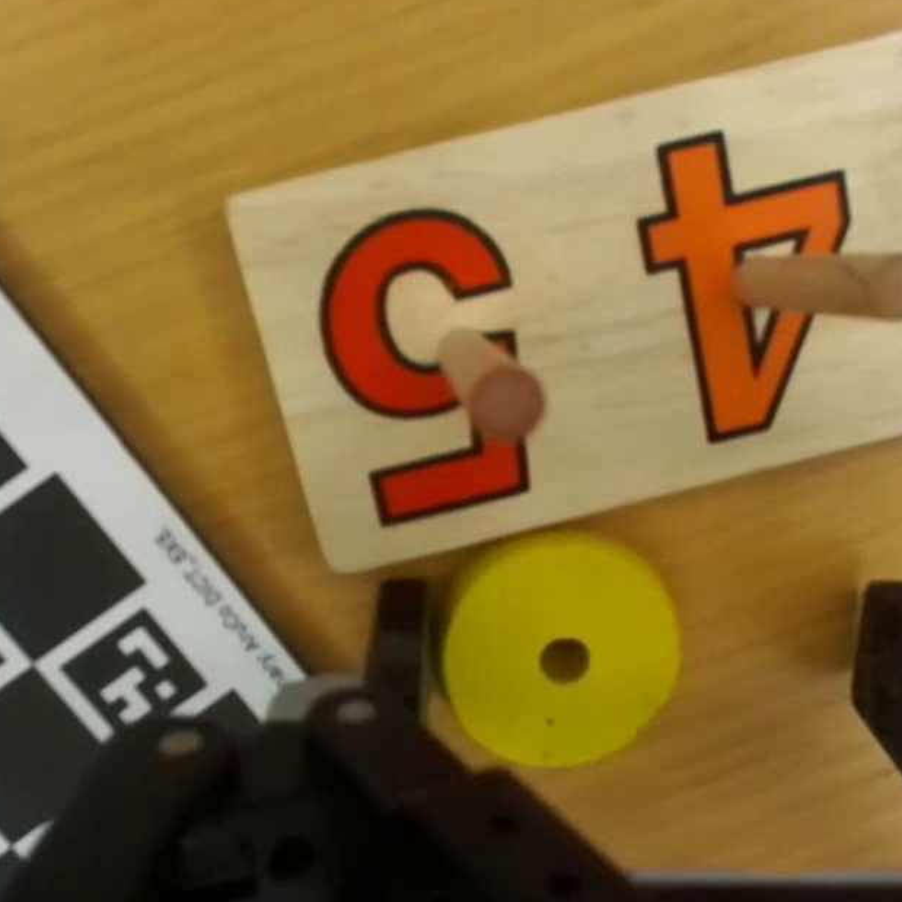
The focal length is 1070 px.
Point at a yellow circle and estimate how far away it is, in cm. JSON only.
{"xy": [545, 708], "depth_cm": 15.8}
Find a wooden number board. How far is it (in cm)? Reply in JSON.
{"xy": [596, 397], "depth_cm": 14.7}
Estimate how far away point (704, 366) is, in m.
0.147
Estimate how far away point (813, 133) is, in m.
0.141
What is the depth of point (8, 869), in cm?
15.7
